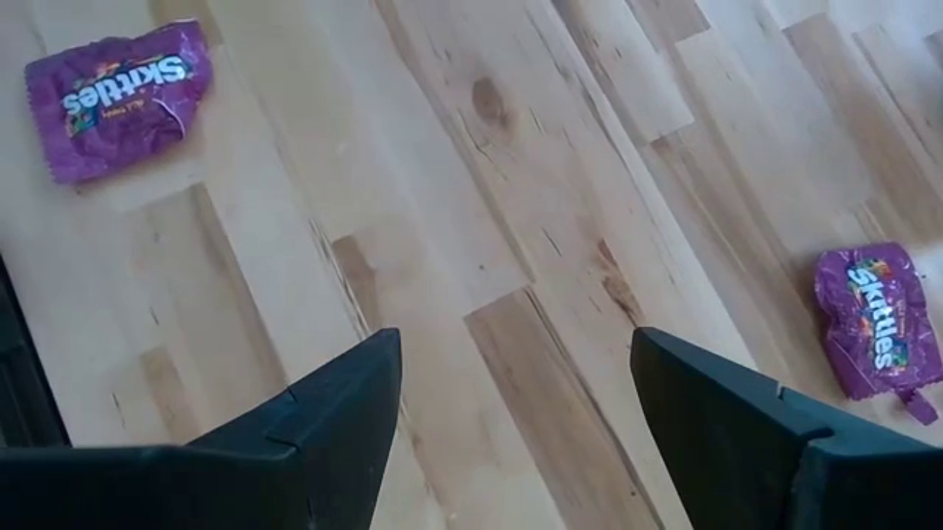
Question: in my own camera frame should I move up or down so I'm pointing straight at the purple packet located at (x=115, y=90)
A. up
B. down
Answer: A

Question: Tool tip moves 200 millimeters along its heading. Still short of the purple packet located at (x=115, y=90) afterwards?
A. No
B. Yes
Answer: A

Question: From the jaws, how far left or right is the purple packet located at (x=115, y=90)?
A. 192 millimeters left
B. 192 millimeters right
Answer: A

